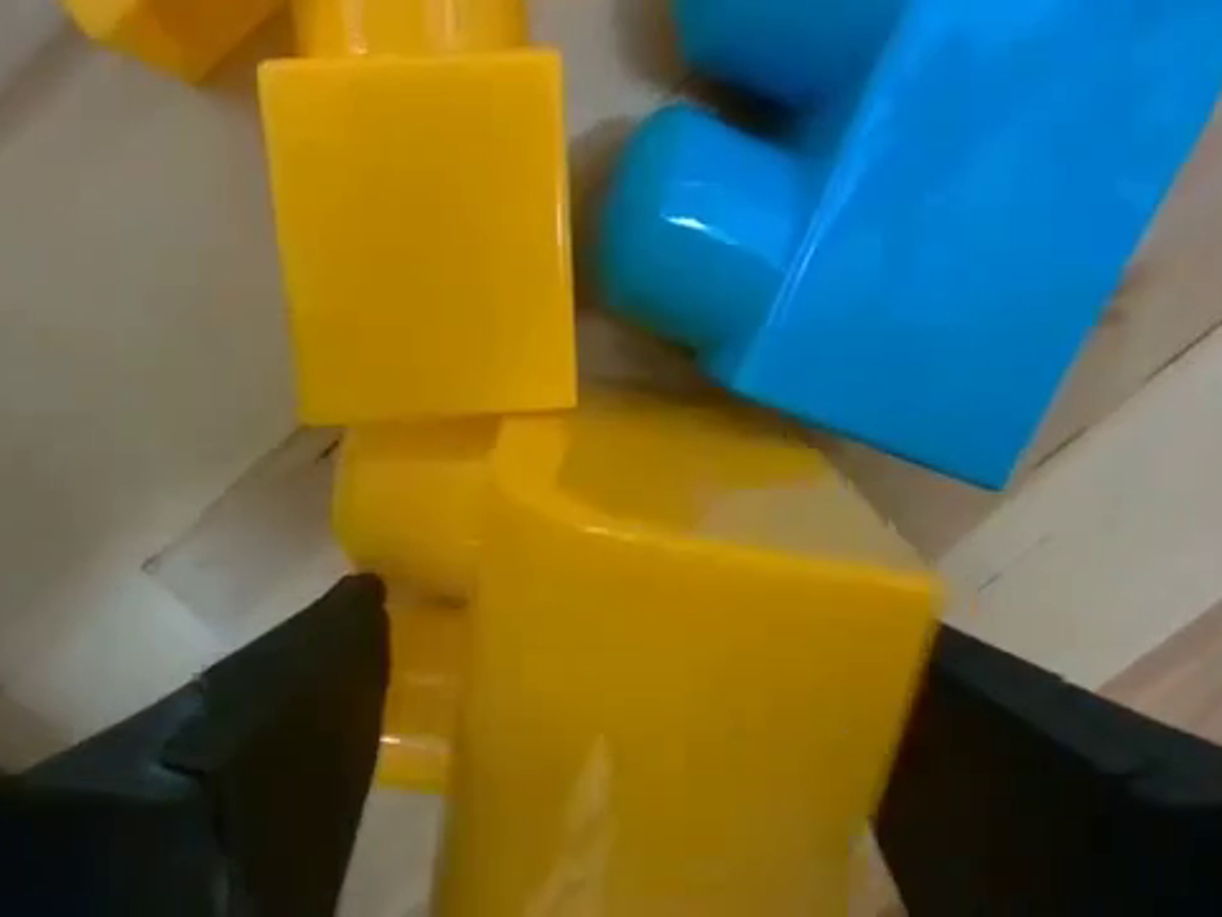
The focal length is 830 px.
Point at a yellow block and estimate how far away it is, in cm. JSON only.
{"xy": [416, 149], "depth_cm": 8.3}
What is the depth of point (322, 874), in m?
0.080
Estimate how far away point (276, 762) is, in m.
0.068
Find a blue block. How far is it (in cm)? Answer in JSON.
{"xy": [882, 253], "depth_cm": 9.2}
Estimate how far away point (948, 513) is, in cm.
13.7
